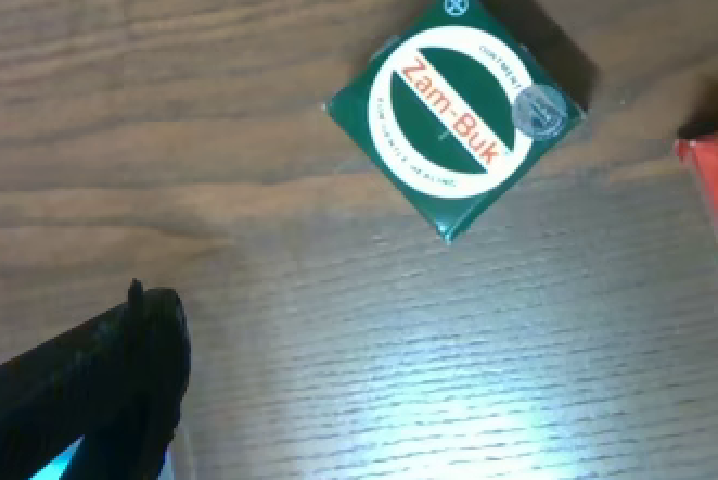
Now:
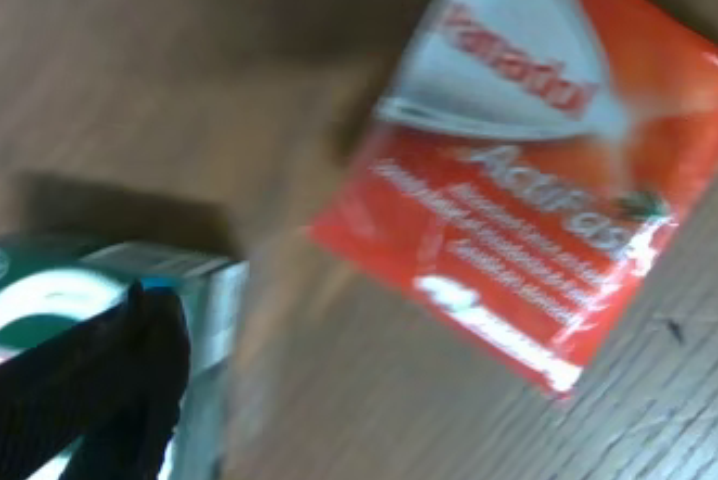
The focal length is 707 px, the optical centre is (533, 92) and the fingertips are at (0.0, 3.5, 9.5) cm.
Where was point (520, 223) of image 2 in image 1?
out of view
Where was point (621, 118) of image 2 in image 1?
out of view
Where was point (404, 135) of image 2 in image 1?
out of view
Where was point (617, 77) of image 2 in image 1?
out of view
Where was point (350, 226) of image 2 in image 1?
out of view
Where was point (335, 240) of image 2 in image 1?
[708, 162]
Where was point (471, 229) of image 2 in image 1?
out of view
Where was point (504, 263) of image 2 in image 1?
out of view
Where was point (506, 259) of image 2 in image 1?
out of view
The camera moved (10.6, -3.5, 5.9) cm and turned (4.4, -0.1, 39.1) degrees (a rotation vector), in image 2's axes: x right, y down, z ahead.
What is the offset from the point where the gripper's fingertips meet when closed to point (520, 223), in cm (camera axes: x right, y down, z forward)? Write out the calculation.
Same point in image 1: out of view, so can't triangulate
Estimated depth ≈ 14.8 cm
Right of the camera = (x − centre x) × depth / focal length = (520 − 533) × 14.8 / 707 = -0.3 cm
Down from the camera = (y − centre y) × depth / focal length = (223 − 92) × 14.8 / 707 = 2.7 cm
From the fingertips = (right, down, depth) − fingertips = (-0.3, 2.7, 14.8) − (0.0, 3.5, 9.5) = (-0.3, -0.8, 5.3) cm
Is that point where the fingertips would close? no
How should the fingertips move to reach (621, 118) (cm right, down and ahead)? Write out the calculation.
Same point in image 1: out of view, so can't triangulate
Estimated depth ≈ 14.7 cm
Right of the camera = (x − centre x) × depth / focal length = (621 − 533) × 14.7 / 707 = 1.8 cm
Down from the camera = (y − centre y) × depth / focal length = (118 − 92) × 14.7 / 707 = 0.5 cm
From the fingertips = (right, down, depth) − fingertips = (1.8, 0.5, 14.7) − (0.0, 3.5, 9.5) = (1.8, -3.0, 5.2) cm
Is that point where the fingertips would close? no
